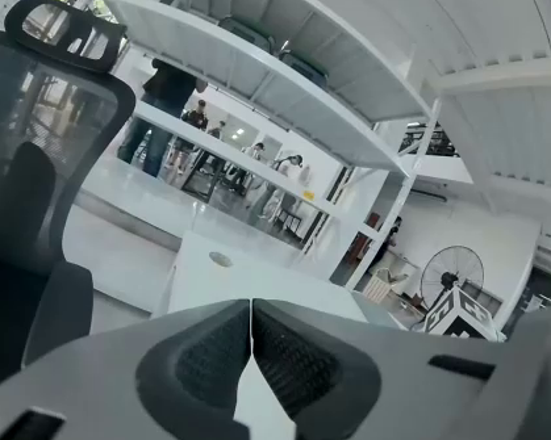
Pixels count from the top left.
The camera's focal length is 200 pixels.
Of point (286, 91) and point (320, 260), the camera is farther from point (320, 260).
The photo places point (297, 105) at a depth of 1.07 meters.
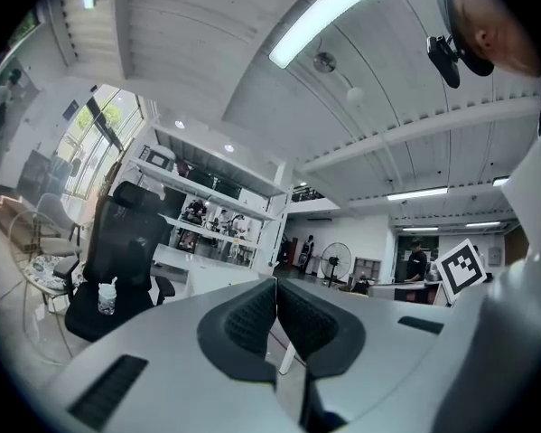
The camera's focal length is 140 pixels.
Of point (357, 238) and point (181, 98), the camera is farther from point (357, 238).
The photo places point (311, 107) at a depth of 1.66 meters.
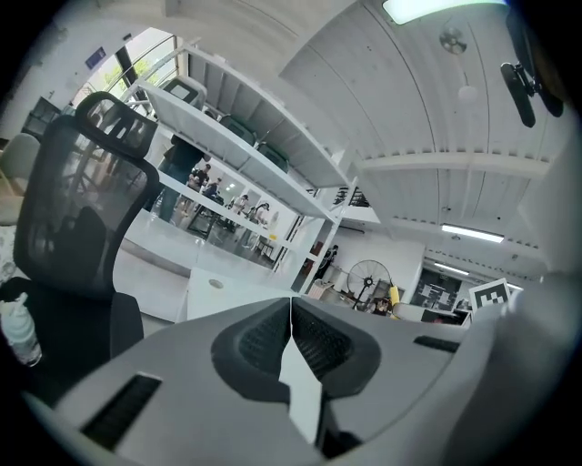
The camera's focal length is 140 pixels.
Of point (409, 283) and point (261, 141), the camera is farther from point (409, 283).
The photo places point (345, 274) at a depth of 5.17 meters.
